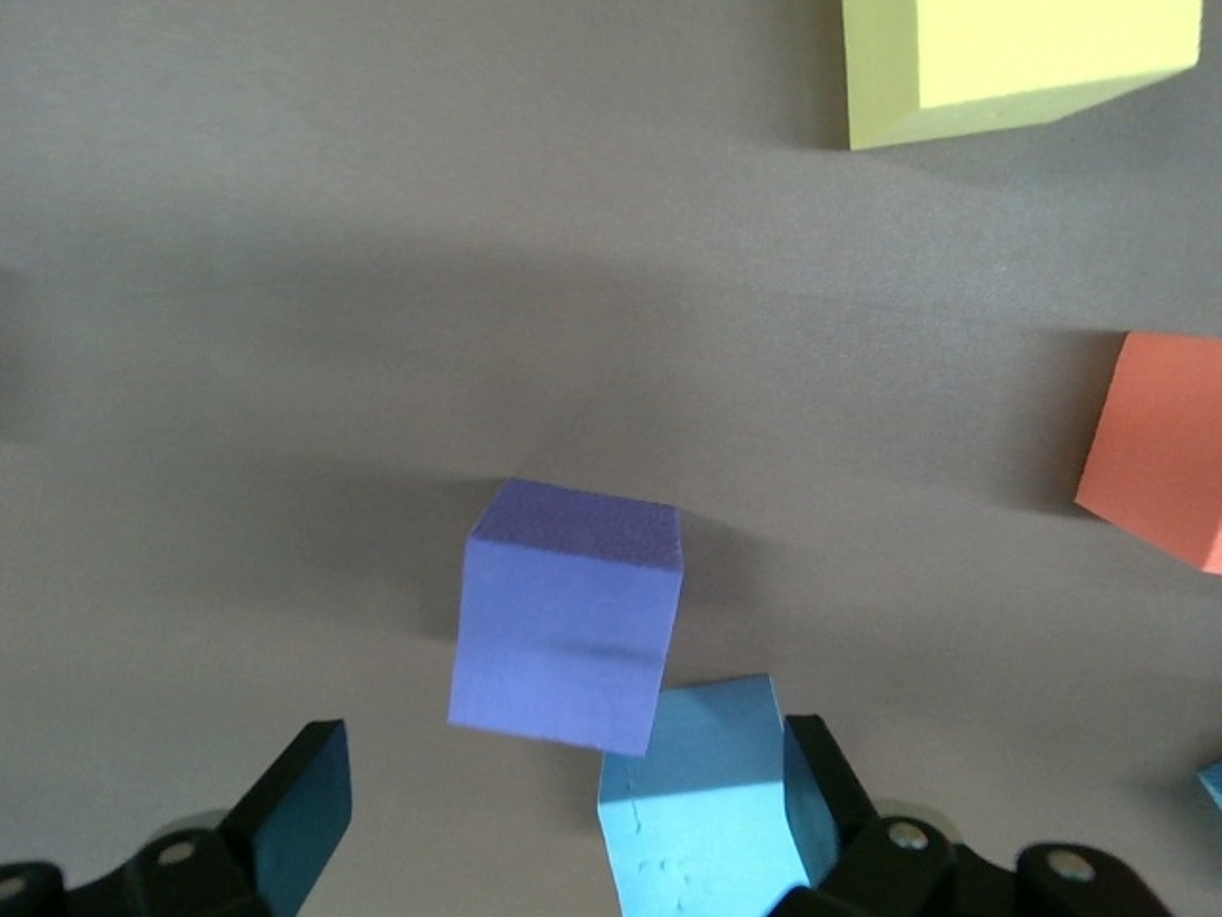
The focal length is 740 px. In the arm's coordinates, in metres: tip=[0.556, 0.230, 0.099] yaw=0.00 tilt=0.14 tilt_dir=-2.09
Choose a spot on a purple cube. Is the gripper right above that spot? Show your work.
Purple cube: pixel (569, 618)
Spot straight below the gripper: (586, 637)
Error right in the picture ≈ -0.004 m
Error up in the picture ≈ 0.006 m
Picture right, in the arm's axes = (cos(yaw), sin(yaw)) = (cos(0.00), sin(0.00)) = (1.000, 0.000)
Picture up, in the arm's axes = (-sin(yaw), cos(yaw)) = (0.000, 1.000)
Move = error right × picture right + error up × picture up = -0.004 × (1.000, 0.000) + 0.006 × (0.000, 1.000) = (-0.004, 0.006) m
New position = tip + move = (0.556, 0.230) + (-0.004, 0.006) = (0.552, 0.236) m
Length of the move = √((-0.004)² + 0.006²) = 0.007 m
Lined up (within 0.02 m)? 0.007 < 0.02, so yes
